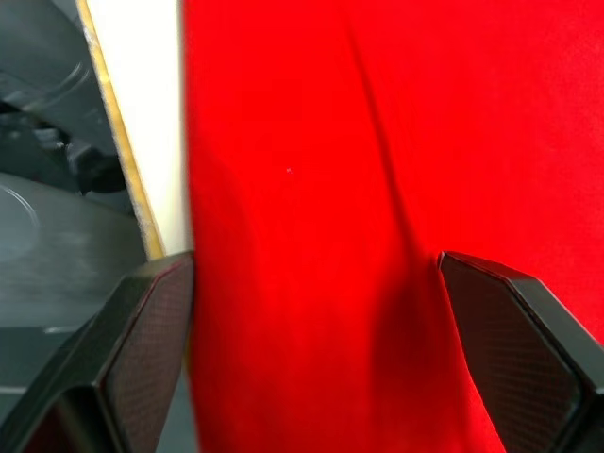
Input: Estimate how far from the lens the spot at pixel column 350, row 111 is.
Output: 4.6in
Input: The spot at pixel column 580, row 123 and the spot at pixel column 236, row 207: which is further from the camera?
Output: the spot at pixel column 580, row 123
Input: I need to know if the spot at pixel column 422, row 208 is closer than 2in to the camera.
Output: no
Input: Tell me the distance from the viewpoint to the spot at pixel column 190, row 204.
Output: 4.1in
